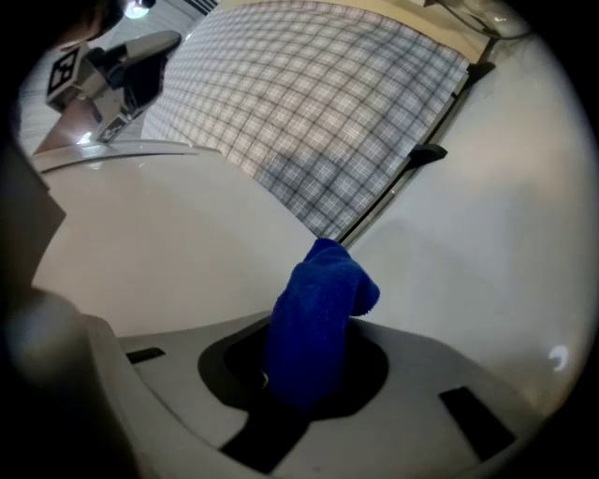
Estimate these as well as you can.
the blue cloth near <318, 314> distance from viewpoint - 6.4 cm
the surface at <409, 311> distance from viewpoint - 15.8 cm
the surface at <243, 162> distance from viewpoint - 44.9 cm
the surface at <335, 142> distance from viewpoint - 35.8 cm
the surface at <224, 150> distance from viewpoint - 45.1 cm
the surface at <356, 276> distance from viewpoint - 7.9 cm
